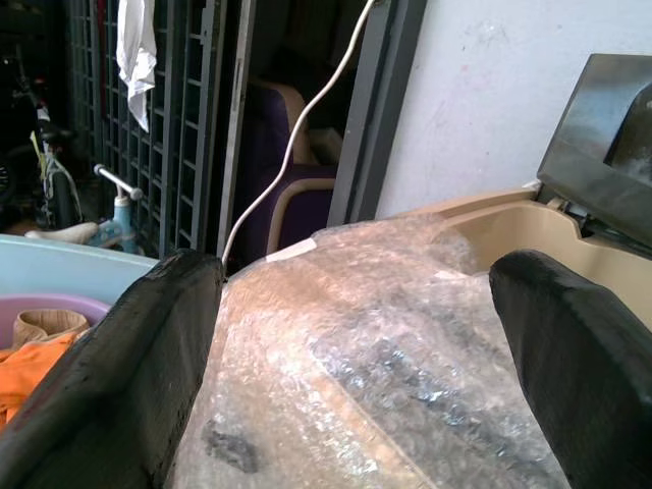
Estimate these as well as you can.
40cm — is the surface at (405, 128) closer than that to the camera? no
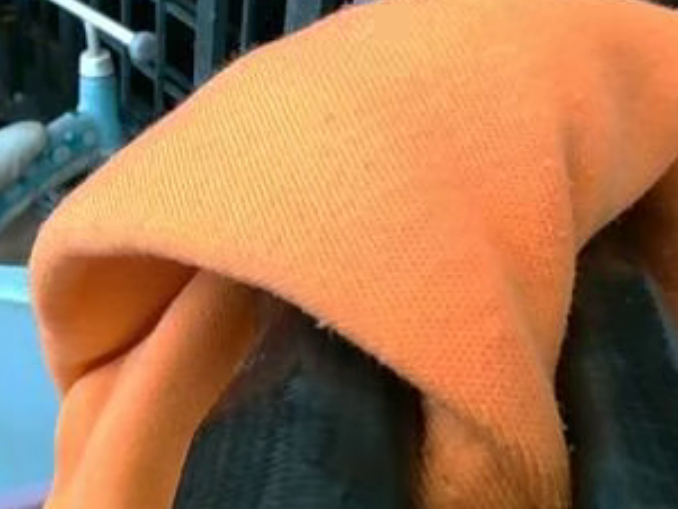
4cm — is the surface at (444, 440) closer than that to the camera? no
